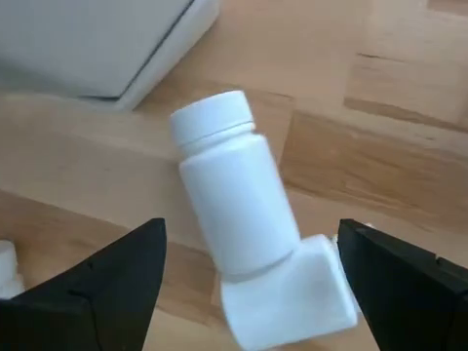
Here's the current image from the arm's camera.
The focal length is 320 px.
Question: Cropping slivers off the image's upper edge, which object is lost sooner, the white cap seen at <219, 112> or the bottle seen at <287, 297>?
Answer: The white cap

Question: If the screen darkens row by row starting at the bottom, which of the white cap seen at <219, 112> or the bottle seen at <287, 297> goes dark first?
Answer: The bottle

